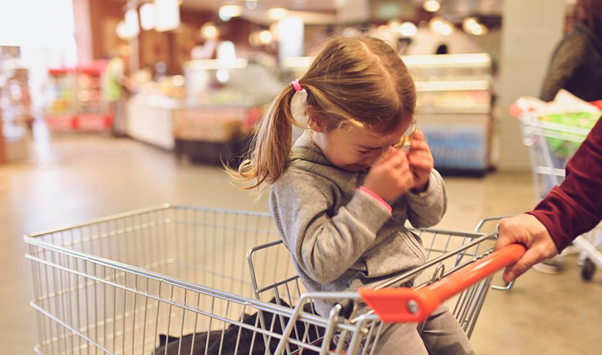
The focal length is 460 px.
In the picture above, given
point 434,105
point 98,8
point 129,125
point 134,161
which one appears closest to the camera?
point 434,105

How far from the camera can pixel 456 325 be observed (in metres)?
1.15

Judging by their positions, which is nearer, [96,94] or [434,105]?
[434,105]

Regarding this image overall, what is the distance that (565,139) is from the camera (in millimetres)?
2229

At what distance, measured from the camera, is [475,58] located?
5.67m

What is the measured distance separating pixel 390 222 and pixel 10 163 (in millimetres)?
7279

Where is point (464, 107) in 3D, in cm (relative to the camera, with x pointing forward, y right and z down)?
(559, 196, -85)

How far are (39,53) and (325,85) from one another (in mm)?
12884

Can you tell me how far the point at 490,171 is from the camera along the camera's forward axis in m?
5.97

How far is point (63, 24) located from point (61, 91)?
10.7 feet

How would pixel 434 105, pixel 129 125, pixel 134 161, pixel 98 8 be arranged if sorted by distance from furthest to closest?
1. pixel 98 8
2. pixel 129 125
3. pixel 134 161
4. pixel 434 105

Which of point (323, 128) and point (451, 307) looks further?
point (451, 307)

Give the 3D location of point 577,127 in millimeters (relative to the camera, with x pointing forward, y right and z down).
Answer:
(2166, 1287, -233)

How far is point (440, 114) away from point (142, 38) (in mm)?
12958

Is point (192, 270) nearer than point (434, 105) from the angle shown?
Yes

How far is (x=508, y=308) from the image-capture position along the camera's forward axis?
231cm

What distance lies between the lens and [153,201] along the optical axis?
4.45 metres

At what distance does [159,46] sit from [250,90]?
10465mm

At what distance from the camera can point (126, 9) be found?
14.0 m

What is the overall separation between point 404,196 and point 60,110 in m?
11.8

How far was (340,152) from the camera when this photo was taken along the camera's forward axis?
42.8 inches

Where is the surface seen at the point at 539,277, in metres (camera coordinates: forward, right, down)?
(2.67, 1.37, 0.58)

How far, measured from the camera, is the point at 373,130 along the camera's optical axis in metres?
1.03
